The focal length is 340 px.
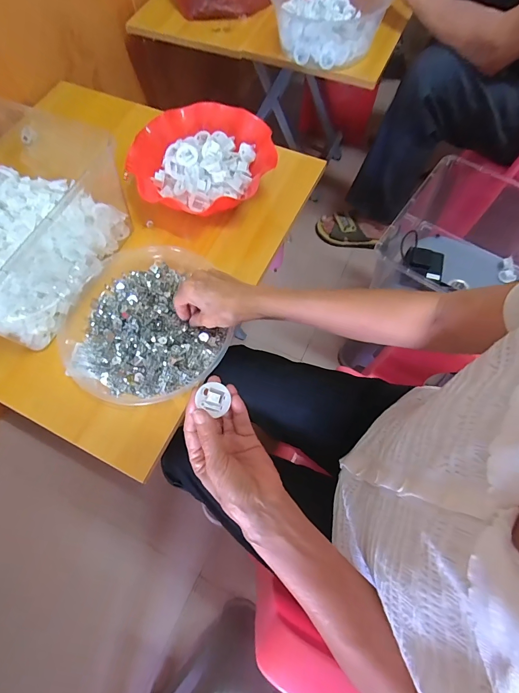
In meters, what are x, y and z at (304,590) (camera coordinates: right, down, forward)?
(0.038, 0.208, 0.286)

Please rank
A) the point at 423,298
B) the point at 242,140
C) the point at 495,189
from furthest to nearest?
the point at 495,189 > the point at 242,140 > the point at 423,298

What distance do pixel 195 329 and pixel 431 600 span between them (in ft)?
1.235

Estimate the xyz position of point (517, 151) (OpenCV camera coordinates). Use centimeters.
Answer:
(57.4, -43.4, 80.2)

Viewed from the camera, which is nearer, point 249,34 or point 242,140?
point 242,140

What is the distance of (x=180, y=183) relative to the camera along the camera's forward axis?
550mm

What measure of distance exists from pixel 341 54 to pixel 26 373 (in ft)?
2.726

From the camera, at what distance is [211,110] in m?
0.594

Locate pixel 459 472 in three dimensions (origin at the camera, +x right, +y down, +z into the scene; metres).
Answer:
(0.144, 0.091, 0.249)

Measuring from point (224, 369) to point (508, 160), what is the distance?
837 millimetres

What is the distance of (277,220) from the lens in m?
0.605

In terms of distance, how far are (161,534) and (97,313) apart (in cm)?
66.1

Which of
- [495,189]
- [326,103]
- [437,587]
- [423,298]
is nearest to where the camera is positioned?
[437,587]

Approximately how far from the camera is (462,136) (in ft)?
2.641

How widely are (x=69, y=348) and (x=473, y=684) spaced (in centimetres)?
52.3

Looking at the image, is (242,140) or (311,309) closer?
(311,309)

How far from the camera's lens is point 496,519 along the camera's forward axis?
0.630 feet

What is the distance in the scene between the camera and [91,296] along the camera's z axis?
0.510 m

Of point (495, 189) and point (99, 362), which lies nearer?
point (99, 362)

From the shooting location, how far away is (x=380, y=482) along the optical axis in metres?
0.351

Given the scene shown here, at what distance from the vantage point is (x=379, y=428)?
0.449m

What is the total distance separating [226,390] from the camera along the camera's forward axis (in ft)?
1.067

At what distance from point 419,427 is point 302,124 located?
1.252m
